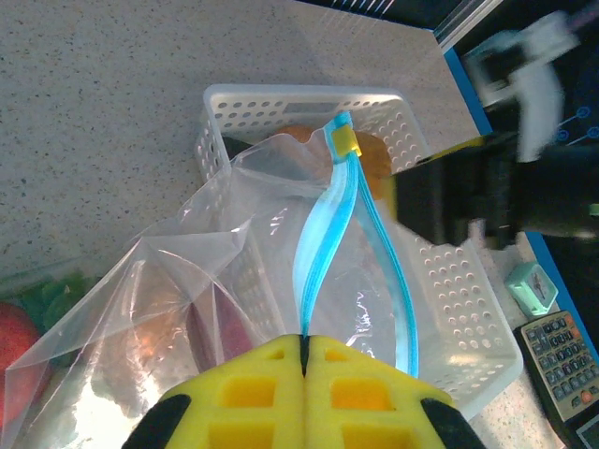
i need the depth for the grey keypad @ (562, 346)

The camera is 51.8 centimetres from the grey keypad @ (562, 346).

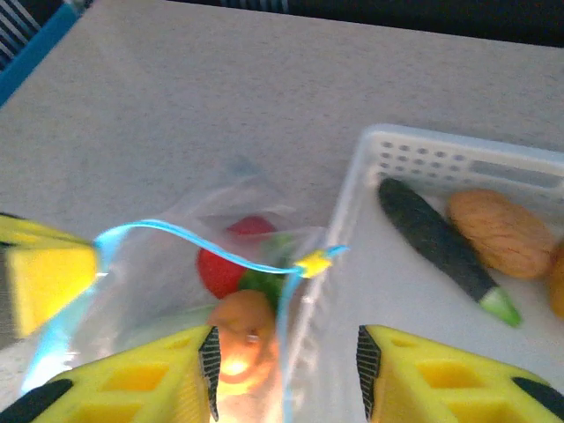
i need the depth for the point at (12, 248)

The camera is 11.7 centimetres from the point at (12, 248).

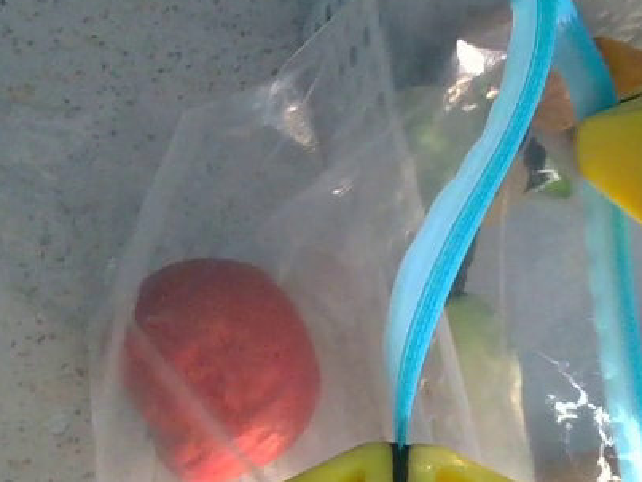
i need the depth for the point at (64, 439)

The camera is 24.1 centimetres from the point at (64, 439).

